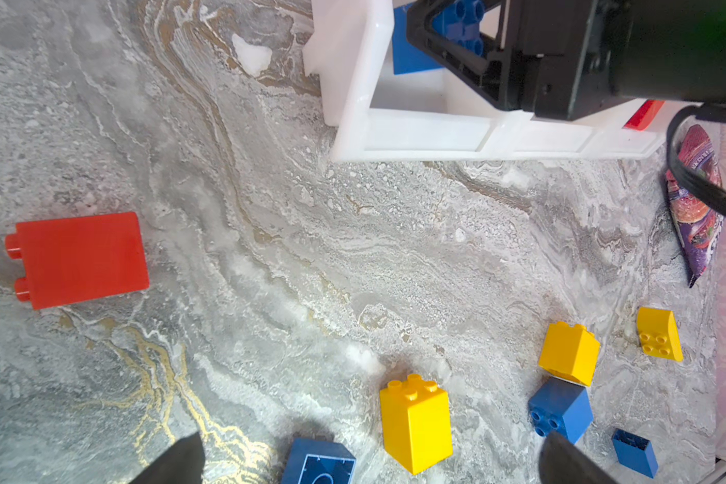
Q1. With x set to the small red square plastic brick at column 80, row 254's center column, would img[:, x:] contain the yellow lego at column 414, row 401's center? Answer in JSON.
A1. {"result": "yes"}

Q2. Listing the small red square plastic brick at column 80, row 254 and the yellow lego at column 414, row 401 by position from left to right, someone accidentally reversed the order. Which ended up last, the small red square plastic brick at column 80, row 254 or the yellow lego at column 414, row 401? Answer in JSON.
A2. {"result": "the small red square plastic brick"}

